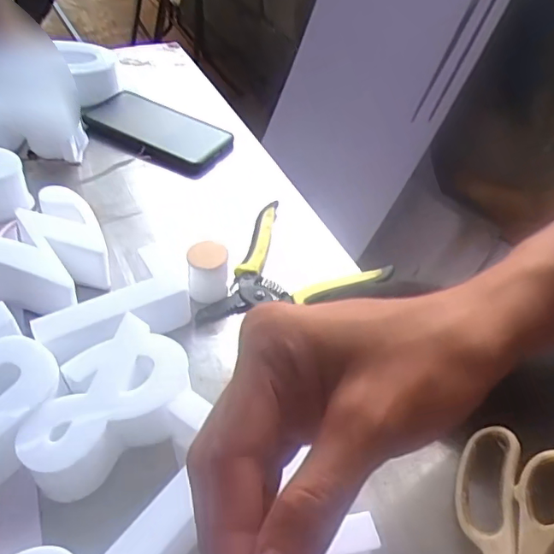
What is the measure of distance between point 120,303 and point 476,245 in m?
0.932

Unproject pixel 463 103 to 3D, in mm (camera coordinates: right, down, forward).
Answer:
(363, -338, 1056)

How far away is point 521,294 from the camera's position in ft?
0.653

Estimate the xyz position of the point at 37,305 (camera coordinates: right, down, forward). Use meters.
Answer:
(-0.184, 0.022, 0.417)

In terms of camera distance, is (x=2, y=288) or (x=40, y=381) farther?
(x=2, y=288)

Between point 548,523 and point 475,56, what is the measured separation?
0.915 metres

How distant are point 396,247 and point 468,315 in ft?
3.556

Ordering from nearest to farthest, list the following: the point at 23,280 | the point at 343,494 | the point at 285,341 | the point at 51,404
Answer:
the point at 343,494, the point at 285,341, the point at 51,404, the point at 23,280

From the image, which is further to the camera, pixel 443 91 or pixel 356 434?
pixel 443 91

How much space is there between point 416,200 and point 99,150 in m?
0.782

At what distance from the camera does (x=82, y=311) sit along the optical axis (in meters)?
0.385

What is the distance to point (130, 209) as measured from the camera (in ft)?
1.778

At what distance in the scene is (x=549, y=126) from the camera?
39.78 inches

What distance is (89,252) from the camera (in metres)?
0.429

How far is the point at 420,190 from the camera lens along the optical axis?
118.8cm

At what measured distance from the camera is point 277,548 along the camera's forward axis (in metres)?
0.151

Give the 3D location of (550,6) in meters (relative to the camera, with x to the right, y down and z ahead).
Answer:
(0.483, -0.479, 0.963)

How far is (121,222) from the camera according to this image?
0.524 m

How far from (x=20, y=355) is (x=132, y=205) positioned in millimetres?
230

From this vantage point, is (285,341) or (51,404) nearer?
(285,341)

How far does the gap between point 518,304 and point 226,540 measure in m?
0.127

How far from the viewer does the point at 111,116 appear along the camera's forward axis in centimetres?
63.7

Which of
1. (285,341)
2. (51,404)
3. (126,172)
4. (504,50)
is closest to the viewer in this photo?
(285,341)
